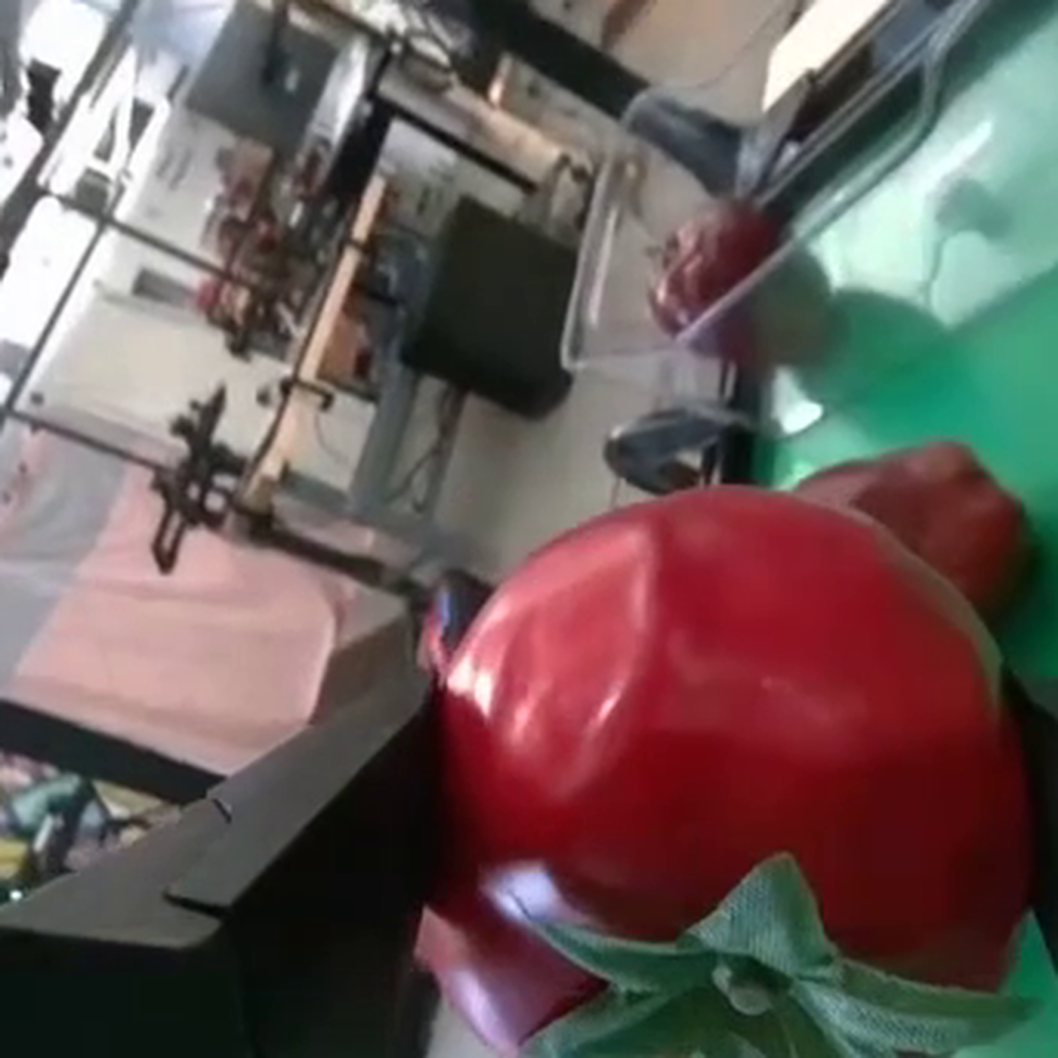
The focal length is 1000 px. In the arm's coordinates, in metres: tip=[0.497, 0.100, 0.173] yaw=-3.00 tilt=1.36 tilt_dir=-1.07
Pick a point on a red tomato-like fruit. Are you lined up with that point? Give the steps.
Red tomato-like fruit: pixel (726, 710)
Spot straight below the gripper: (725, 723)
Gap right in the picture ≈ 0.016 m
Gap up in the picture ≈ -0.013 m
Picture right, in the arm's axes = (cos(yaw), sin(yaw)) = (cos(-3.00), sin(-3.00)) = (-0.990, -0.141)
Picture up, in the arm's axes = (-sin(yaw), cos(yaw)) = (0.141, -0.990)
Move = gap right × picture right + gap up × picture up = 0.016 × (-0.990, -0.141) + (-0.013) × (0.141, -0.990) = (-0.018, 0.011) m
Goal = tip + move = (0.497, 0.100) + (-0.018, 0.011) = (0.479, 0.111) m
Length of the move = √((-0.018)² + 0.011²) = 0.021 m
Lined up (within 0.02 m)? 0.021 ≥ 0.02, so no
